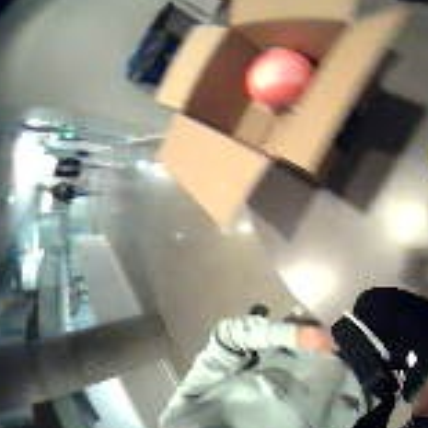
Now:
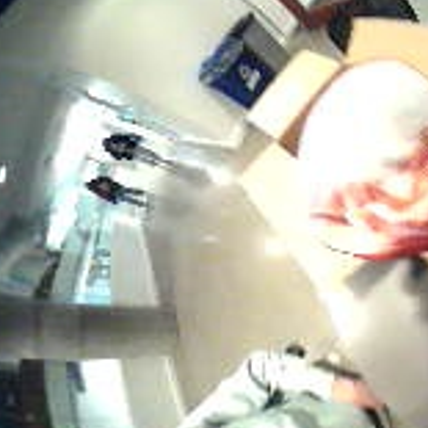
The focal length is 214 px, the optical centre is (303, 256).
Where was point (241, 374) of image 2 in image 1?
[212, 344]
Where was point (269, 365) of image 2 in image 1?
[234, 329]
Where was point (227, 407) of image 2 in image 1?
[204, 378]
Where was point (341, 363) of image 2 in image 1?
[303, 314]
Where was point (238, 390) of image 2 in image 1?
[211, 359]
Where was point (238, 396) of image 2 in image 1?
[211, 365]
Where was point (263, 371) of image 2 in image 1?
[230, 335]
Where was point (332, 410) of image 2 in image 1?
[307, 362]
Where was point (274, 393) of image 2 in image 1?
[252, 359]
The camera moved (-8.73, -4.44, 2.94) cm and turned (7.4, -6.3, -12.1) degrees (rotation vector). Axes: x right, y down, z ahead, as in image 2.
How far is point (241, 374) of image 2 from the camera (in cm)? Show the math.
Match in image 1: (212, 344)
Lens distortion: too large to triangulate
Depth ≈ 57.1 cm
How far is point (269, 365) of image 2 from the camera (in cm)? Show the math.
Match in image 1: (234, 329)
Lens distortion: too large to triangulate
Depth ≈ 57.8 cm
